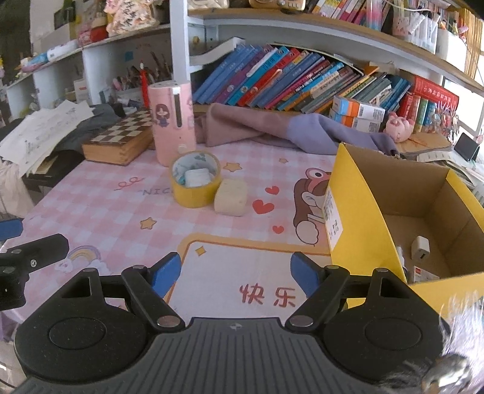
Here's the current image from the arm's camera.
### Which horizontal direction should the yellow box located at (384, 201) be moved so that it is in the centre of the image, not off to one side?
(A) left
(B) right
(A)

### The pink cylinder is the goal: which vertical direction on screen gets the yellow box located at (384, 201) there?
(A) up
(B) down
(A)

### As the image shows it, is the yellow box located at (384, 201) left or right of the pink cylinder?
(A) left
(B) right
(B)

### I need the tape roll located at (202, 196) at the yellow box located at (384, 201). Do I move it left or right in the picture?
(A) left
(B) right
(B)

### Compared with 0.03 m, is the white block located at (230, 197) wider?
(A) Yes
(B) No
(A)

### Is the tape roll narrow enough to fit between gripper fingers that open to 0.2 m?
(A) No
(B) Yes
(B)

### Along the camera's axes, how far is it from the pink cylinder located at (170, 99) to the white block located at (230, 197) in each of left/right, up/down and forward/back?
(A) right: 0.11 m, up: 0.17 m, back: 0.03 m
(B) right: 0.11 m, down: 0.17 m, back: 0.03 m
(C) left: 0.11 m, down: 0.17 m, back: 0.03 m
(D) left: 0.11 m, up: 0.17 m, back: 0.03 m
(B)

